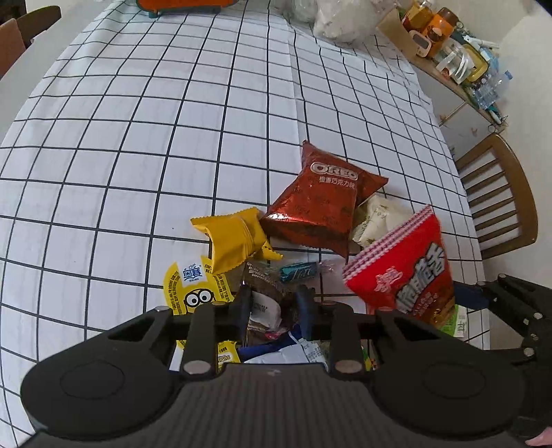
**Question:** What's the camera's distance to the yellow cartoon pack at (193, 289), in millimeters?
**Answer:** I'd say 172 mm.

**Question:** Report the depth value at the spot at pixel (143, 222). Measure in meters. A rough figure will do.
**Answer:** Its depth is about 0.18 m.

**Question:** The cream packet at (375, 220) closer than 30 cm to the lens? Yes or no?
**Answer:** yes

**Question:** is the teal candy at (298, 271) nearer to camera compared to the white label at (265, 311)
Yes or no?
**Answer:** no

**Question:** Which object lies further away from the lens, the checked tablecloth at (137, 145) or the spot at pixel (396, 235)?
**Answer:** Farther: the checked tablecloth at (137, 145)

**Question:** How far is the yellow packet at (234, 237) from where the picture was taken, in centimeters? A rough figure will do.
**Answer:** Looks like 18 cm.

